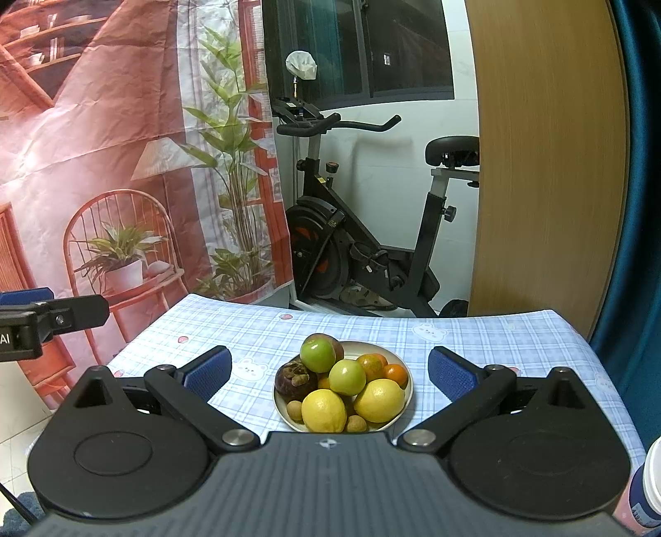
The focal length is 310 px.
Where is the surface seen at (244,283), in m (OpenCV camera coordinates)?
(-0.333, 0.038, 1.203)

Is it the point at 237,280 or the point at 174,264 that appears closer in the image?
the point at 174,264

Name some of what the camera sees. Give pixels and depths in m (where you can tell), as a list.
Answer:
- blue checked cloth (256, 331): 0.575 m
- printed backdrop (124, 145): 0.730 m
- reddish apple (337, 345)
- exercise bike (372, 231)
- plate (407, 397): 0.363 m
- wooden panel (545, 165): 0.423 m

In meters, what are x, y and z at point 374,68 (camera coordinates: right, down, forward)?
(0.226, -0.997, 1.241)

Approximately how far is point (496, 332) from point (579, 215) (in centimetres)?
26.9

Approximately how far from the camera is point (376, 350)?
457mm

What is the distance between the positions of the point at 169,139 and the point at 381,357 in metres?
0.915

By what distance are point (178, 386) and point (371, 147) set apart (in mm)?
1386

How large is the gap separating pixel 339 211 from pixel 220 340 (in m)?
0.812

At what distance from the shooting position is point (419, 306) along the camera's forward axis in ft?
3.716

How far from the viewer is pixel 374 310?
145.4cm

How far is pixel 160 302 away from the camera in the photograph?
3.131ft

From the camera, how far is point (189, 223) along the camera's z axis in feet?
3.225

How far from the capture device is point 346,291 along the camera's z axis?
4.929 feet

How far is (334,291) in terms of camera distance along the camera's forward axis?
141.3cm

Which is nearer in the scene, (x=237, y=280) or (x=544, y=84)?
(x=544, y=84)

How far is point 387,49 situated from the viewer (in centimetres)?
114.8

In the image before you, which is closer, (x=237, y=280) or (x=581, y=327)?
(x=581, y=327)
